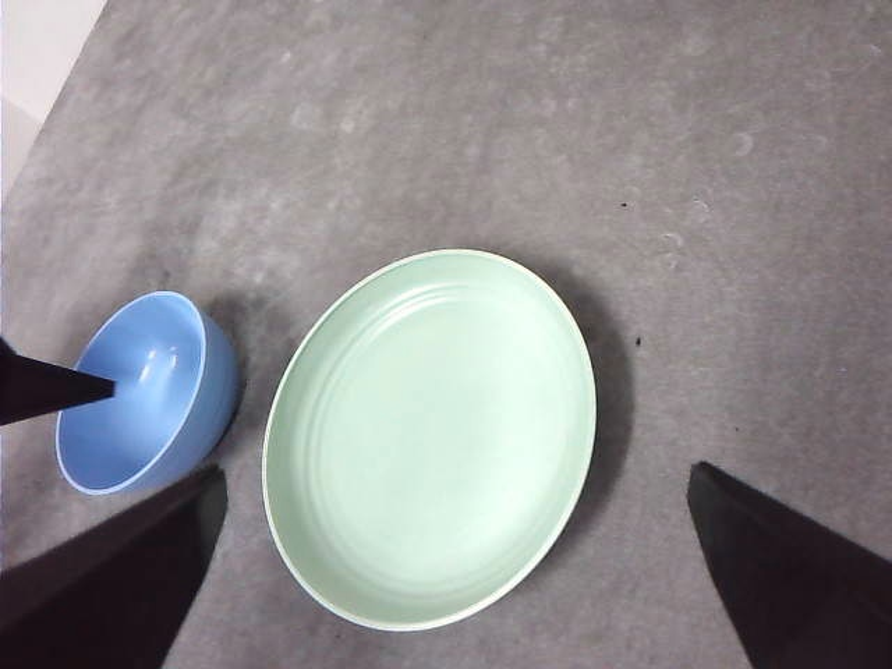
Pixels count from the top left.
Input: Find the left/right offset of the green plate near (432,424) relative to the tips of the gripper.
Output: I'd say 14 millimetres left.
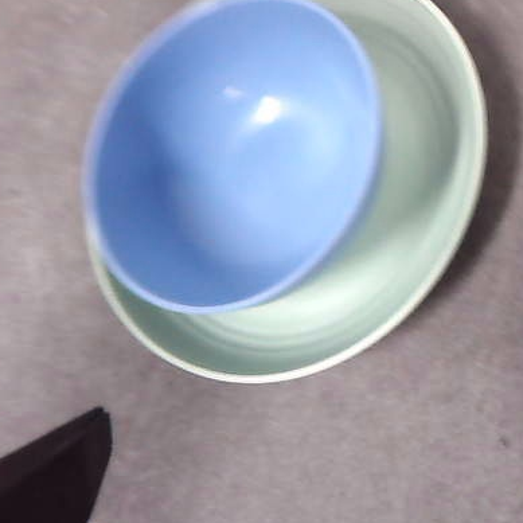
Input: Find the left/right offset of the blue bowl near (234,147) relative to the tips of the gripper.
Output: I'd say 51 millimetres left.
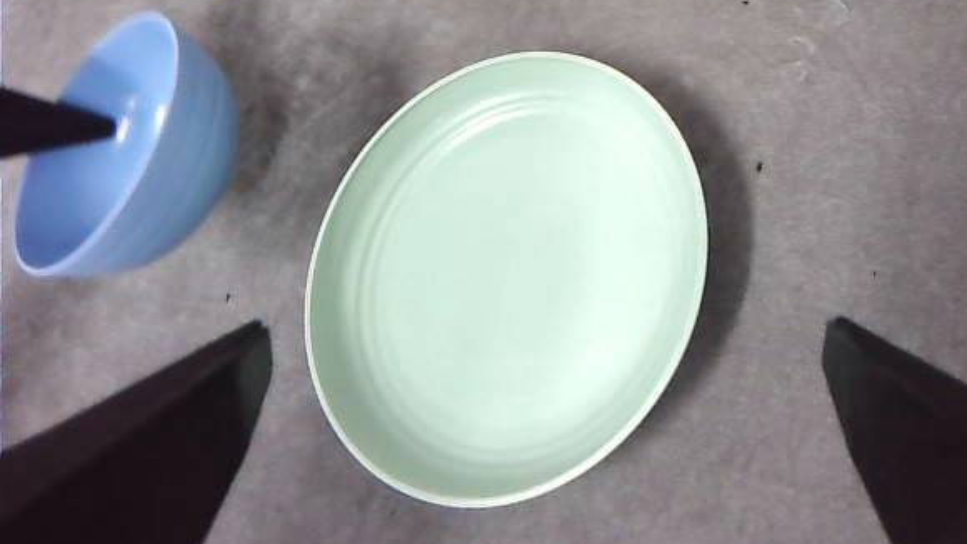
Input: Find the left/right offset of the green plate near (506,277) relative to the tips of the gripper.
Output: I'd say 19 millimetres left.
